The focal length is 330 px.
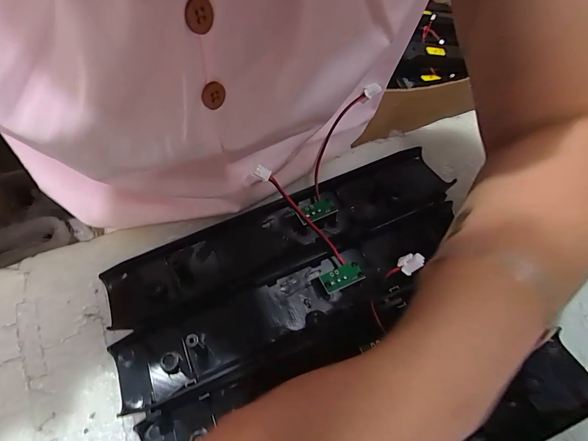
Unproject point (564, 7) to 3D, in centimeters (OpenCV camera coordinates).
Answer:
(12.7, -10.1, 17.2)

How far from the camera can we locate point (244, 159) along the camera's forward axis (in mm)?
235

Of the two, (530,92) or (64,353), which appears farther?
(64,353)

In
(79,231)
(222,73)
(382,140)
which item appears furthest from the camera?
(79,231)

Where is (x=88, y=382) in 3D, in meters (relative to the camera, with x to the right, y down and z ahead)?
(-0.142, 0.112, 0.212)

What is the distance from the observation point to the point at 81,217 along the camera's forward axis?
0.25 metres

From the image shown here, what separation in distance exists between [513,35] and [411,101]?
0.501ft

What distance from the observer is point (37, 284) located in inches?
9.23

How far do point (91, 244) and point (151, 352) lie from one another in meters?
0.10

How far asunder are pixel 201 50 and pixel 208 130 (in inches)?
1.51

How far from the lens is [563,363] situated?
0.850 ft

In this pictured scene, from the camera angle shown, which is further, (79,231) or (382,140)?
(79,231)

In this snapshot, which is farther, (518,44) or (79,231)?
(79,231)

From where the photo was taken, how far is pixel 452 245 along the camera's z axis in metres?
0.17

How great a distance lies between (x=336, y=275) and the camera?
23.5cm

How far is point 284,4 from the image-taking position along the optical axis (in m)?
0.14

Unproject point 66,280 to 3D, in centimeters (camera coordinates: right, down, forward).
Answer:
(-17.4, 4.6, 23.7)

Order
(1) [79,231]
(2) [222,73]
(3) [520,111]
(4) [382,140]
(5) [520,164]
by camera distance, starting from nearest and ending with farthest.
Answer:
(2) [222,73], (5) [520,164], (3) [520,111], (4) [382,140], (1) [79,231]

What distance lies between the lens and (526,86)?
0.19m

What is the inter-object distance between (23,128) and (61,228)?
3.136 ft

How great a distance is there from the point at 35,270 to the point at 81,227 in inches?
32.82

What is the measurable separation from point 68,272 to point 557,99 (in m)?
0.33

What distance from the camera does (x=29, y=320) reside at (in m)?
0.22
